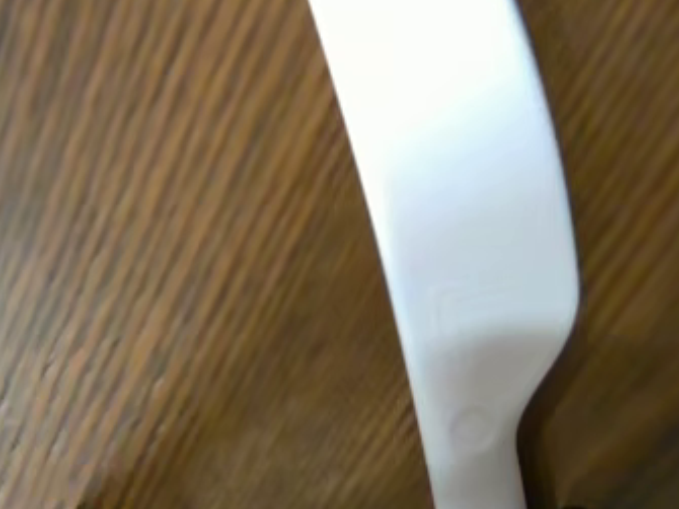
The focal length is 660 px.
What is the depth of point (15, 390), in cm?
8.6
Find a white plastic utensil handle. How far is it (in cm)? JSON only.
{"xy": [412, 3], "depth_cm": 6.8}
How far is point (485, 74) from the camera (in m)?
0.071
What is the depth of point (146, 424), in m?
0.088
